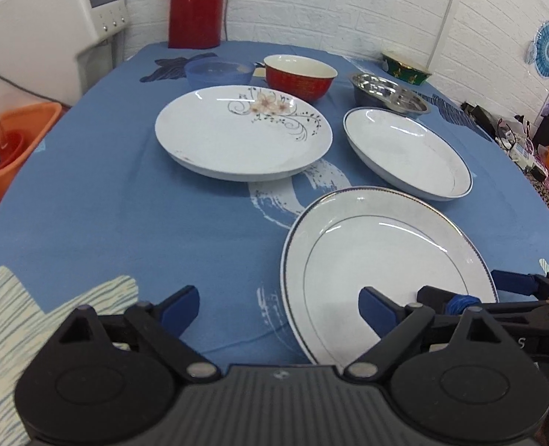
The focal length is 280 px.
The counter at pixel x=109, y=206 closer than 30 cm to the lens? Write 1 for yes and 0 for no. 1
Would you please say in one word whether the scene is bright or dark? Bright
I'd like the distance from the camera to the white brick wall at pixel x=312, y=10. 60 cm.
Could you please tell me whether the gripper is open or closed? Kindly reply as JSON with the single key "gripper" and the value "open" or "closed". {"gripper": "open"}
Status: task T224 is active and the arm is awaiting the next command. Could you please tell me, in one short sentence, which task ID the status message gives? The task ID is T224.
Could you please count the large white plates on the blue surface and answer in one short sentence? There are three large white plates.
